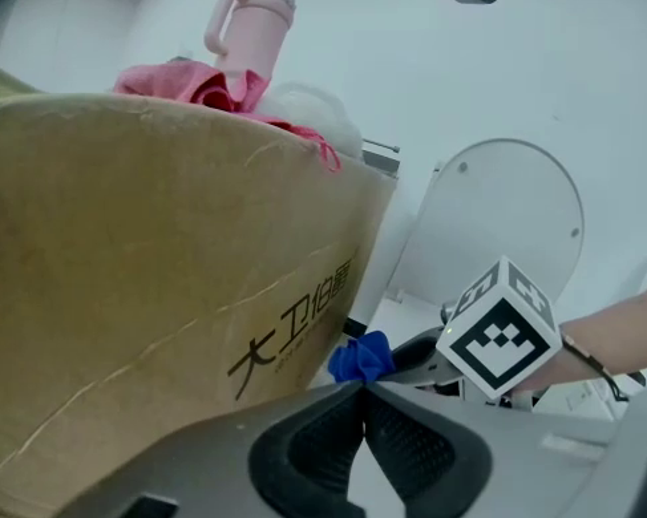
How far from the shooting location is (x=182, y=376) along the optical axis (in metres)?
0.12

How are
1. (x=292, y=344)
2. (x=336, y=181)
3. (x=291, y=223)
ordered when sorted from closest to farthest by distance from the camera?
(x=291, y=223) < (x=336, y=181) < (x=292, y=344)

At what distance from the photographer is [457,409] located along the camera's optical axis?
2.06 inches

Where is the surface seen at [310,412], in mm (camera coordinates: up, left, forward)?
(-59, 7, 65)

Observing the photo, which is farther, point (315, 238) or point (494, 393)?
point (315, 238)

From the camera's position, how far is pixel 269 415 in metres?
0.06

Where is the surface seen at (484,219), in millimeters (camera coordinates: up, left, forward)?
(85, -306, 313)

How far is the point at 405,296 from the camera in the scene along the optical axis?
41.3 centimetres

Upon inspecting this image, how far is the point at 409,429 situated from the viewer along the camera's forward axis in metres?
0.05

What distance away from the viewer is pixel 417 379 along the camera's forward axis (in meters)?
0.15

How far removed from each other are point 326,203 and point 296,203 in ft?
0.21

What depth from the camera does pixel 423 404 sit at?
0.204 feet

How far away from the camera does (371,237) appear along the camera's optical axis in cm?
57.4

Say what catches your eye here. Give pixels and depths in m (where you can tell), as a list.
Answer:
- raised white toilet lid (498, 231): 0.303 m
- pink bottle (253, 27)
- pink cloth (187, 81)
- large cardboard box (142, 291)

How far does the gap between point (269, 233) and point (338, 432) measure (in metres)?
0.15

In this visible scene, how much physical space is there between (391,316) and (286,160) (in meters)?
0.33

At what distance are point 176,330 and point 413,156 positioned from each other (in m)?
0.69

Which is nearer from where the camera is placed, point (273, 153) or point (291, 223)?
point (273, 153)
